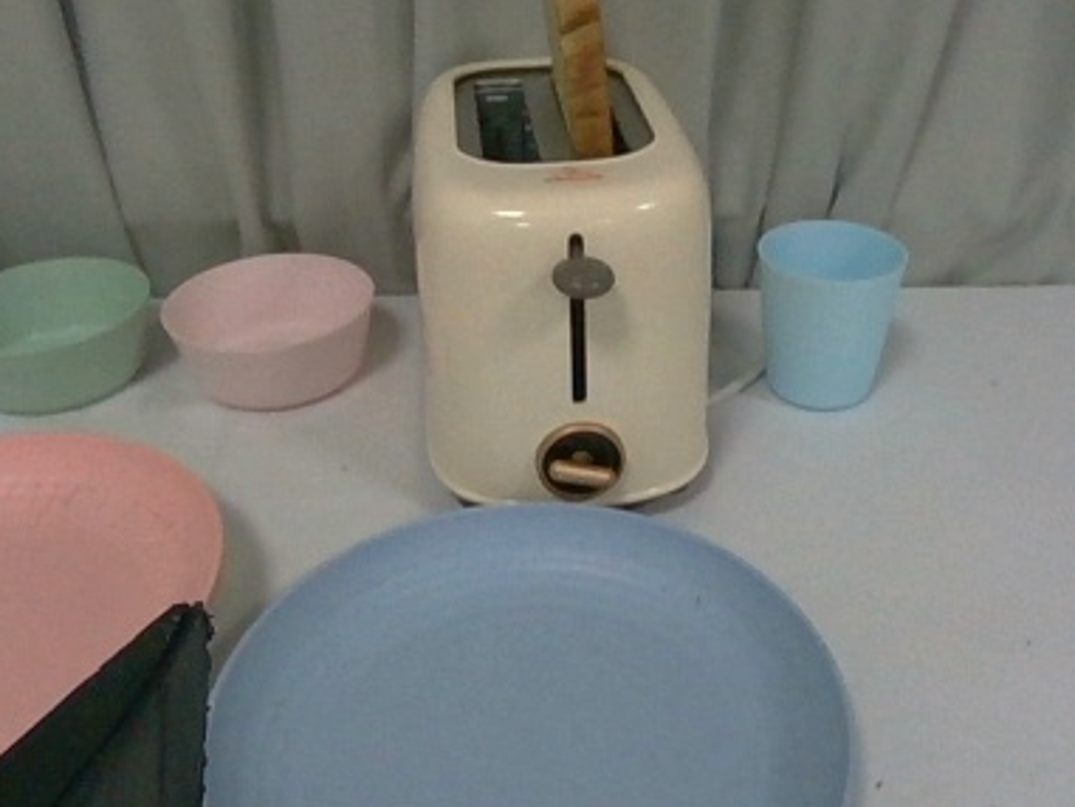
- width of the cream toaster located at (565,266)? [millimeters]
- 126 mm
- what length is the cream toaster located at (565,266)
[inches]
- 7.6 in
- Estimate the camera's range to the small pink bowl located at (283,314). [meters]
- 0.674 m
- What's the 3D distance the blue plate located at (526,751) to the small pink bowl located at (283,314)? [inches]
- 13.7 in
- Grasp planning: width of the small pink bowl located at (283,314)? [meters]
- 0.113 m
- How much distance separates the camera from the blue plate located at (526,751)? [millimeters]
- 406 mm
